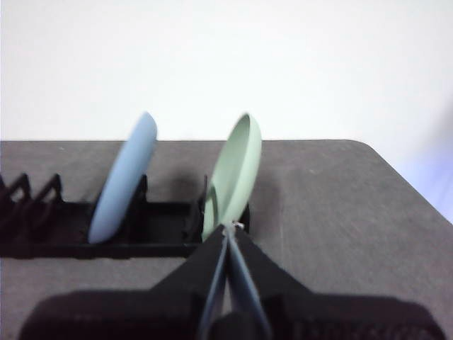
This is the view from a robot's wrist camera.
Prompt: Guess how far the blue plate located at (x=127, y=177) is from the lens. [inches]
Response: The depth is 15 in.

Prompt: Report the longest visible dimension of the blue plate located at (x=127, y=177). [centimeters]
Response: 18 cm, roughly.

